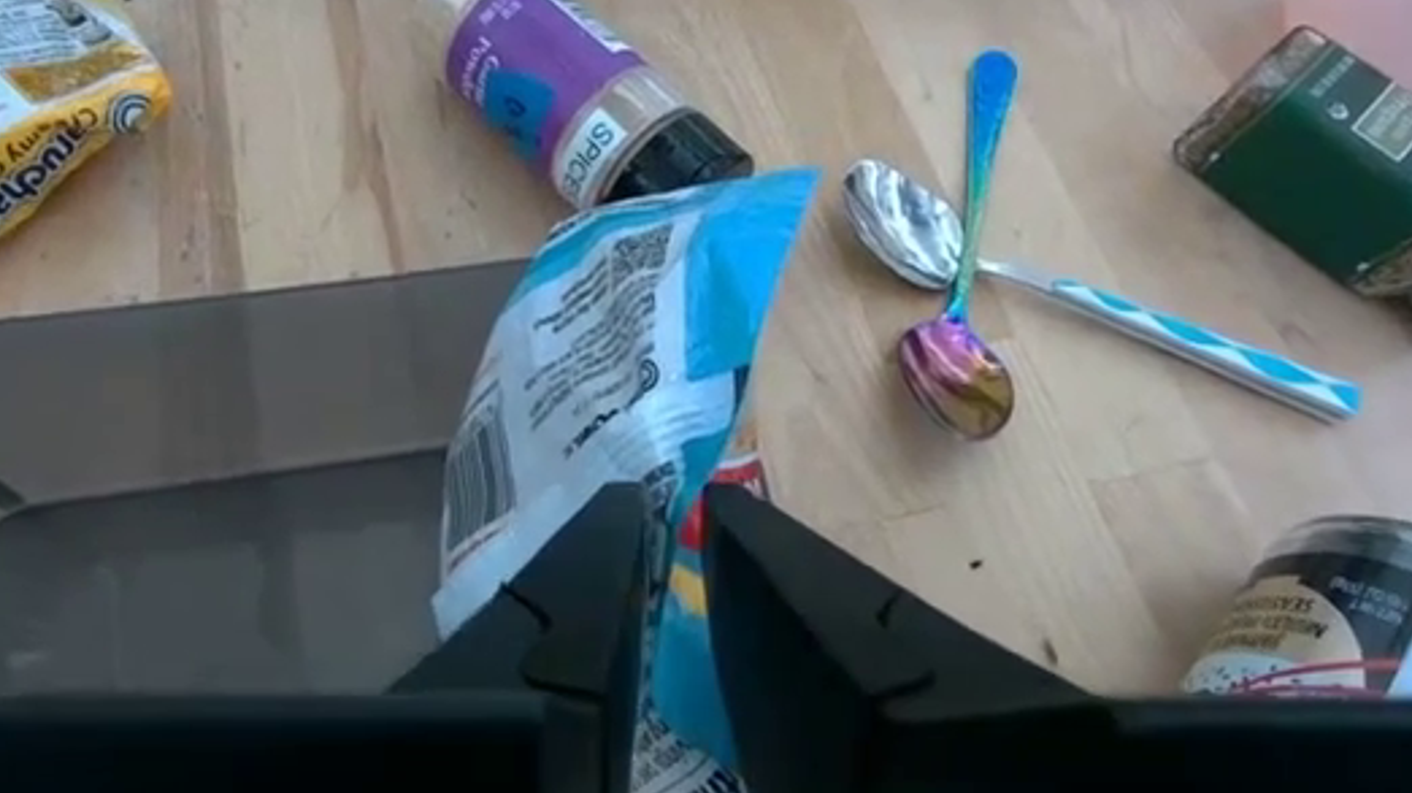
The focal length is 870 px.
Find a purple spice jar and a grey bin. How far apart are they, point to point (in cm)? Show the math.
Purple spice jar: at (566, 90), depth ≈ 25.1 cm
Grey bin: at (123, 496), depth ≈ 22.9 cm
Offset in the image plane ≈ 16.3 cm
Depth offset = 25.1 - 22.9 = 2.2 cm
Straight-line distance = √(offset in the image plane² + depth offset²) = √(16.3² + 2.2²) = 16.4 cm
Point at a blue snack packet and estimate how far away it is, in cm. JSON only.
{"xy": [620, 388], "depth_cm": 11.9}
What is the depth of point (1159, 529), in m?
0.256
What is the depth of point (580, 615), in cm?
6.9
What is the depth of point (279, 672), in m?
0.215
